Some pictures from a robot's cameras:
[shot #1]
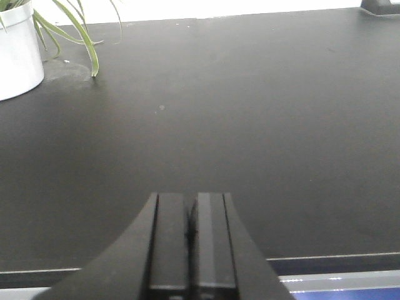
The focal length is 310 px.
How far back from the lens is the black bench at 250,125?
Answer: The estimated depth of the black bench at 250,125 from the camera is 0.398m.
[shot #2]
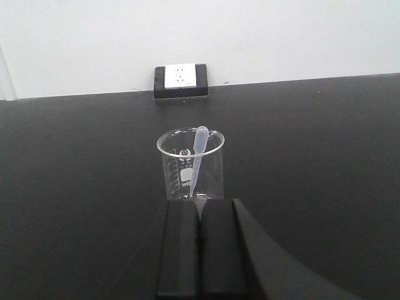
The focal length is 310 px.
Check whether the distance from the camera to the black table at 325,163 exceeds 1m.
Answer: No.
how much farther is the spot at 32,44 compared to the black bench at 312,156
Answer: How much farther the spot at 32,44 is than the black bench at 312,156 from the camera: 0.367m.
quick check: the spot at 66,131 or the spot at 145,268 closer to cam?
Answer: In the depth comparison of the spot at 66,131 and the spot at 145,268, the closer one is the spot at 145,268.
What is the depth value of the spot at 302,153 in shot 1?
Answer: From the lens, the spot at 302,153 in shot 1 is about 0.346m away.
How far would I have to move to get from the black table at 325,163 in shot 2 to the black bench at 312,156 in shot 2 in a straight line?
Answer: The vector from the black table at 325,163 in shot 2 to the black bench at 312,156 in shot 2 has a length of 0.026m.
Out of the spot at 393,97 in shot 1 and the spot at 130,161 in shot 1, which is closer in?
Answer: Of the spot at 393,97 in shot 1 and the spot at 130,161 in shot 1, the camera is closer to the spot at 130,161 in shot 1.
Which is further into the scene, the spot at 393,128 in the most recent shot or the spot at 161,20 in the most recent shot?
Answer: Of the spot at 393,128 in the most recent shot and the spot at 161,20 in the most recent shot, the one farther from the camera is the spot at 161,20 in the most recent shot.
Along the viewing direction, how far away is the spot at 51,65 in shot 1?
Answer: From where the picture was taken, the spot at 51,65 in shot 1 is about 0.622m away.
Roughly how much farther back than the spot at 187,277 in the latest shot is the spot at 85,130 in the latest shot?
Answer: Compared with the spot at 187,277 in the latest shot, the spot at 85,130 in the latest shot is farther from the lens by 0.590m.
